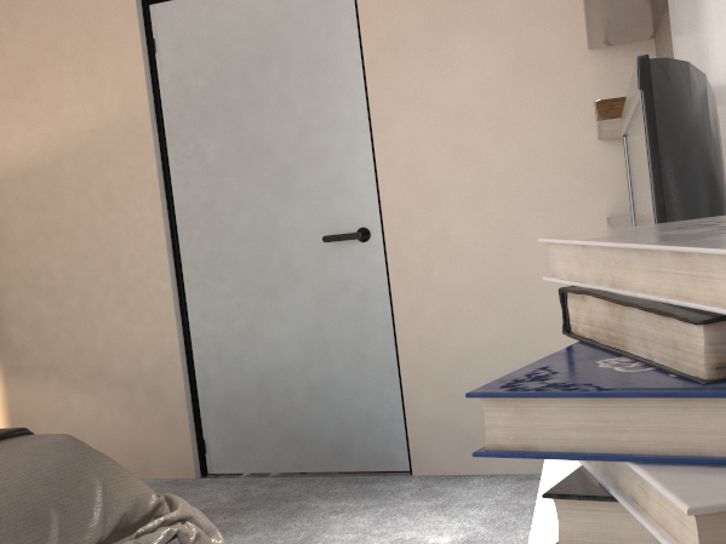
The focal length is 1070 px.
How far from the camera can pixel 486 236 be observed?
13.1 feet

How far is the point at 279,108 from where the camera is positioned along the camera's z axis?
4.34 meters

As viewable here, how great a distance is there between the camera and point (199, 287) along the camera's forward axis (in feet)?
15.0

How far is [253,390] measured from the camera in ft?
14.8

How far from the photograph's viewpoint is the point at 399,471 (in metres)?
4.31

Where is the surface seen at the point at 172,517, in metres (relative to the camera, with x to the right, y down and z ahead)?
(-0.51, 0.66, 2.90)

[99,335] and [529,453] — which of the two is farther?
[99,335]

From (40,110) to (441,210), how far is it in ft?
6.28

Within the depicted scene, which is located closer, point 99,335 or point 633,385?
point 633,385

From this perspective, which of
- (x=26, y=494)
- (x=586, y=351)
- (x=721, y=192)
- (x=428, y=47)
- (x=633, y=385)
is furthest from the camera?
(x=428, y=47)

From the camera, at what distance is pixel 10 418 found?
498 centimetres

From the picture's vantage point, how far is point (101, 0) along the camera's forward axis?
14.9 feet

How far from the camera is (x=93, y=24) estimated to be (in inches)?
180

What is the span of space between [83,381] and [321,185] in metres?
1.45

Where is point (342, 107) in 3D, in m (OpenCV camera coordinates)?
(-0.08, -0.66, 4.23)

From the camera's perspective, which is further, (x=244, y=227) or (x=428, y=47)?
(x=244, y=227)

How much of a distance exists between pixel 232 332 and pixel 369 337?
63 cm

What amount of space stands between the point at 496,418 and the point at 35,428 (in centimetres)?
482

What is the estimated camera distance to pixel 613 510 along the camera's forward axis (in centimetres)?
42

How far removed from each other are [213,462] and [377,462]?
76 cm

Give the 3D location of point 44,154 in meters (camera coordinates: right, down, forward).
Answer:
(-1.41, -0.52, 4.75)

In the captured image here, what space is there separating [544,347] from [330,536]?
3.48ft

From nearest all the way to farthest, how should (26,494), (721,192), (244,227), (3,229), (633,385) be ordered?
(633,385) < (721,192) < (26,494) < (244,227) < (3,229)
